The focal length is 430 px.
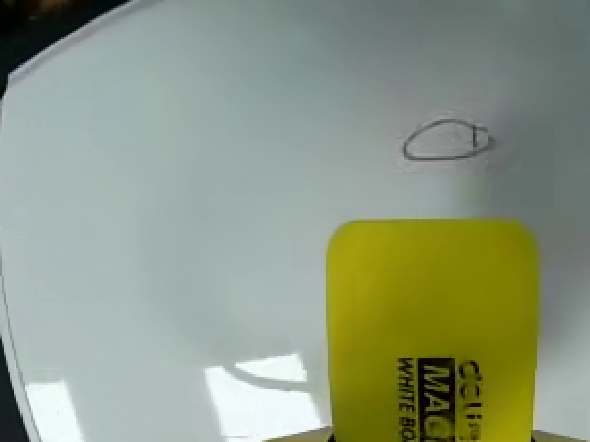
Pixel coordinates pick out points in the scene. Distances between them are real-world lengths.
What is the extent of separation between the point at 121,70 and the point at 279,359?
218 millimetres

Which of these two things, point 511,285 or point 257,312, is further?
point 257,312

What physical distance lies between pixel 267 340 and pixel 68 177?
187mm

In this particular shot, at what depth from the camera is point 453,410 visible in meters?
0.08

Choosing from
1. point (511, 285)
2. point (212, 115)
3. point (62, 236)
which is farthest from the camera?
point (62, 236)

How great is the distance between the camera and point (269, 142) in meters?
0.24

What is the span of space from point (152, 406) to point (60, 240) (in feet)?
0.43

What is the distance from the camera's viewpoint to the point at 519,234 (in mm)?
85

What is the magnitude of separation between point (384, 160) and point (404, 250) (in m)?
0.14

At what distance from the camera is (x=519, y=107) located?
200mm

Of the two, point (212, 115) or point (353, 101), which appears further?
point (212, 115)

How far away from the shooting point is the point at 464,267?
87 mm

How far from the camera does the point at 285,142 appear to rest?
236 mm

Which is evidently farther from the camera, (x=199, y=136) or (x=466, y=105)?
(x=199, y=136)

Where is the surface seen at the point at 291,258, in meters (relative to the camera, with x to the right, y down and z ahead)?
(-0.002, 0.020, 0.229)

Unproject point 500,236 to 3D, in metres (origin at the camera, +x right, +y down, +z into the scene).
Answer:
(0.044, 0.003, 0.086)

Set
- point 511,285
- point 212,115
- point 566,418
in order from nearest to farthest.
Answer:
point 511,285 < point 566,418 < point 212,115

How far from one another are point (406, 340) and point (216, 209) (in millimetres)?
175

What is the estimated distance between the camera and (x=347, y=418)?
3.50 inches

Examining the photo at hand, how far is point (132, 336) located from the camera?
0.26 m

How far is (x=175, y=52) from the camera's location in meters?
0.26

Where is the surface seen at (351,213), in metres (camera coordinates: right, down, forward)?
(0.029, -0.004, 0.222)

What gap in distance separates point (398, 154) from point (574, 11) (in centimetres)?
14.0
